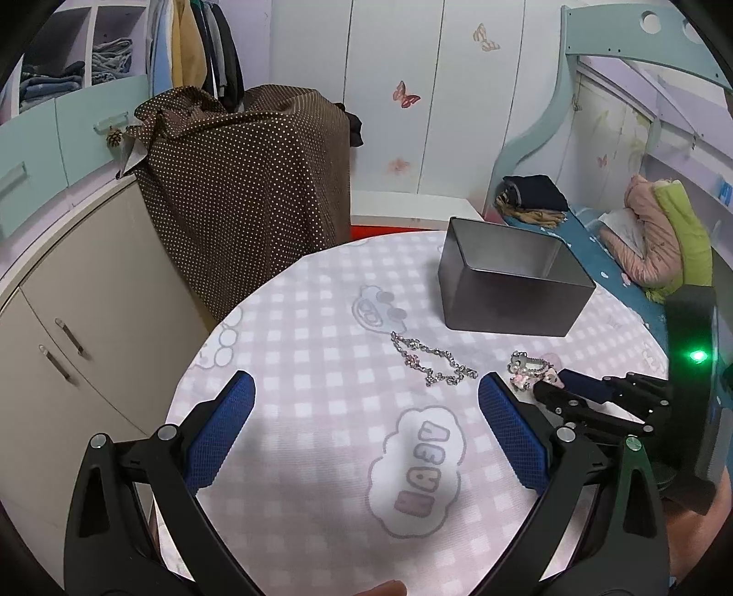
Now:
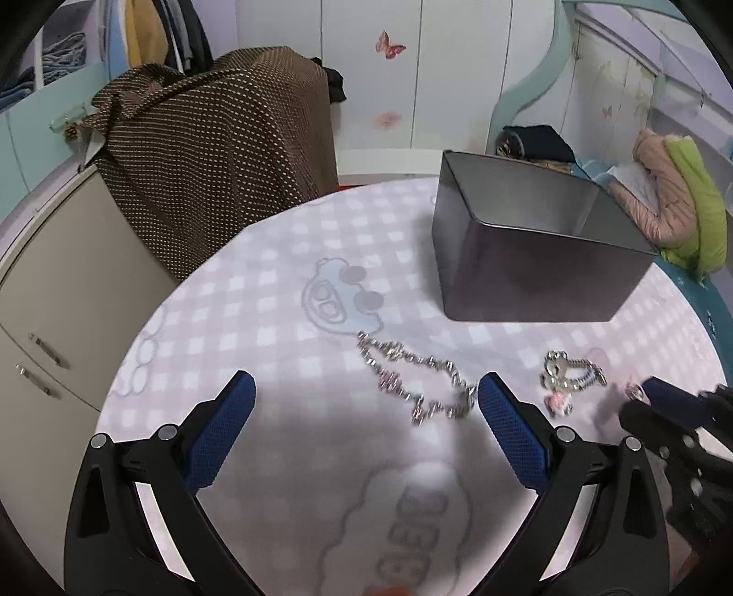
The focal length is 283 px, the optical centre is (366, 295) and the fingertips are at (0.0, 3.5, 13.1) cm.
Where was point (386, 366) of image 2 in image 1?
[409, 352]
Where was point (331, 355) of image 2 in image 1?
[374, 344]
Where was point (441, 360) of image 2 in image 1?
[443, 351]
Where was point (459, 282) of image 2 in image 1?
[455, 306]
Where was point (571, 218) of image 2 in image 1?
[541, 265]
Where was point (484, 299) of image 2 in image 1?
[472, 317]
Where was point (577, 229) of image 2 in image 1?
[544, 272]
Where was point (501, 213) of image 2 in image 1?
[488, 261]
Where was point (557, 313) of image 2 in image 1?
[522, 329]
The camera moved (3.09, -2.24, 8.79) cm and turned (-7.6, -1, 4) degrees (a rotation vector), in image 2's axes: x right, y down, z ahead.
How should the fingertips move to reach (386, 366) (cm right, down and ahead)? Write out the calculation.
Match in image 1: (409, 352)
Lens distortion: small
Corrected for the turn = (409, 352) rotated by (7.6, 1, -4) degrees = (416, 311)
Shift in y = 311 - 366 = -55 px
Pixels from centre = 311 - 295 = 16 px
Depth = (focal length · move down - pixels from centre · move ahead) / shift = (283 · (-2.24) - 16 · 8.79) / (-55) = (-633.92 - 140.64) / (-55) = -774.56 / (-55) = 14.1 cm
Right of the camera = (x - centre x) · depth / focal length = (386 - 366) · 14.1 / 283 = 1.0 cm
Down from the camera = (y - centre y) · depth / focal length = (366 - 295) · 14.1 / 283 = 3.5 cm
From the fingertips = (right, down, depth) - fingertips = (1.0, 3.5, 14.1) - (0.0, 3.5, 13.1) = (1.0, 0.0, 1.0) cm
Between the fingers? maybe
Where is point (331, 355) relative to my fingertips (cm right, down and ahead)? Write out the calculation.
Match in image 1: (374, 344)
Lens distortion: small
Corrected for the turn = (374, 344) rotated by (7.6, 1, -4) degrees = (381, 305)
Shift in x = 381 - 331 = 50 px
Pixels from centre = 381 - 366 = 15 px
Depth = (focal length · move right - pixels from centre · move ahead) / shift = (283 · 3.09 - 15 · 8.79) / 50 = (874.47 - 131.85) / 50 = 742.62 / 50 = 14.9 cm
Right of the camera = (x - centre x) · depth / focal length = (331 - 366) · 14.9 / 283 = -1.8 cm
Down from the camera = (y - centre y) · depth / focal length = (355 - 295) · 14.9 / 283 = 3.2 cm
From the fingertips = (right, down, depth) - fingertips = (-1.8, 3.2, 14.9) - (0.0, 3.5, 13.1) = (-1.8, -0.3, 1.8) cm
Between the fingers? no
